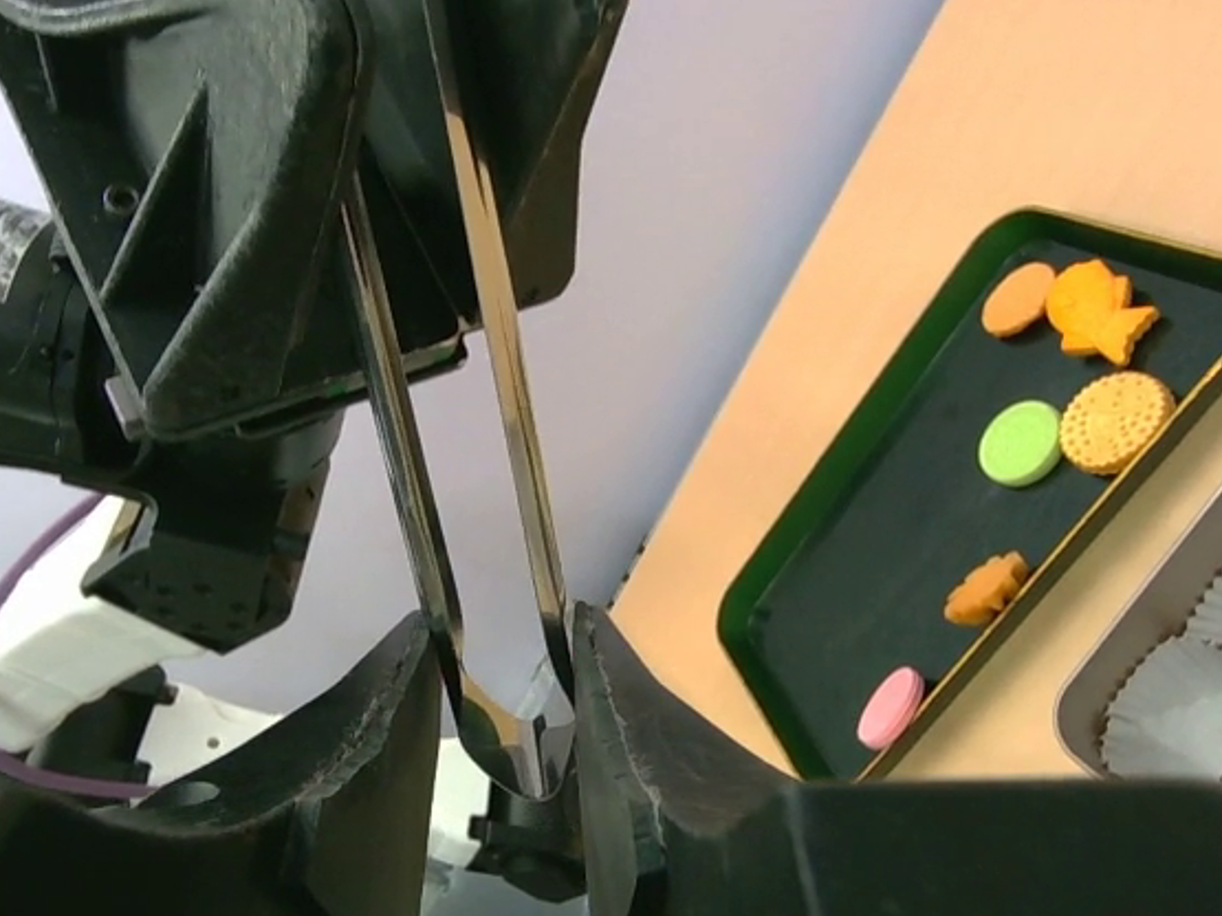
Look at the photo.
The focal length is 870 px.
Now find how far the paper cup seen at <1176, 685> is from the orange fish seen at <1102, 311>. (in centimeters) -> 18.9 centimeters
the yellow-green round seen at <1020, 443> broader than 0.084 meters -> no
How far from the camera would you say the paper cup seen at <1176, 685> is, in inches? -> 12.3 inches
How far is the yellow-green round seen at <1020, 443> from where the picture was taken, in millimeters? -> 429 millimeters
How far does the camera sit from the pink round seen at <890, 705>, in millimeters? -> 435 millimeters
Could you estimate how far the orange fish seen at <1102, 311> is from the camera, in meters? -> 0.409 meters
